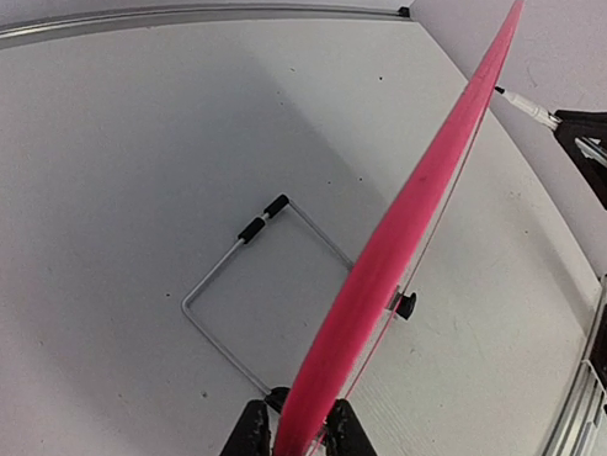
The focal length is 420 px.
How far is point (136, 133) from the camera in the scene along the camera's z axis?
0.36m

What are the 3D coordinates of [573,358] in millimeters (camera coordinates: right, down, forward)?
(436, 217, 564)

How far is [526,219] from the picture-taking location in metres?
0.66

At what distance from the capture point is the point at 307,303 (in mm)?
375

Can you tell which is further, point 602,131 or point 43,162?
point 43,162

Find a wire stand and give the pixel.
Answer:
(245,307)

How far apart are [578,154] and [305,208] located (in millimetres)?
262

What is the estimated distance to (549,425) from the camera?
1.531ft

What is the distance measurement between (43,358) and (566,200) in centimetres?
91.7

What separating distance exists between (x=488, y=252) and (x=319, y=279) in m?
0.30

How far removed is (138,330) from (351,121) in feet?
1.23

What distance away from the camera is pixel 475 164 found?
65.3 cm

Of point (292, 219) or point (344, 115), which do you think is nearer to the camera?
point (292, 219)

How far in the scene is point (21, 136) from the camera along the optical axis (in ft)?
0.99

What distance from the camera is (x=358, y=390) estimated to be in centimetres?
36.0

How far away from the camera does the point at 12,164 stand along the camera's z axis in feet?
0.94

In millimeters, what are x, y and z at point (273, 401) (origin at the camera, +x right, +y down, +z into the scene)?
(-23, 136, 311)

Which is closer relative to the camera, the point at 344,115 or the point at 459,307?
the point at 459,307
